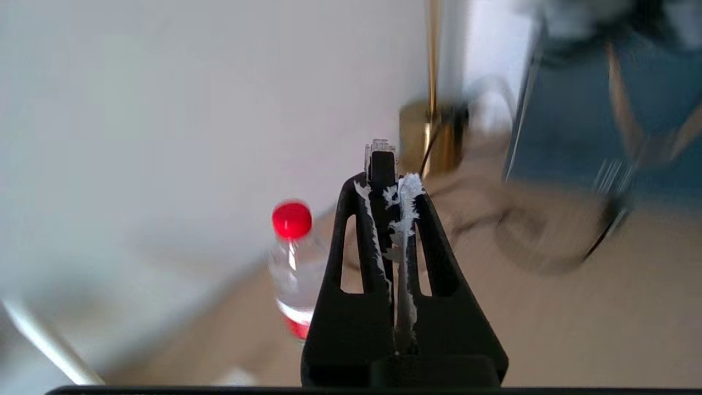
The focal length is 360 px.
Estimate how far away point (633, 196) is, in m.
0.552
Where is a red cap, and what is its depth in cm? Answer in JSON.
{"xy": [291, 217], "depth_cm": 28.6}
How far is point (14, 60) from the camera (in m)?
0.269
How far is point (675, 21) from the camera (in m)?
0.422
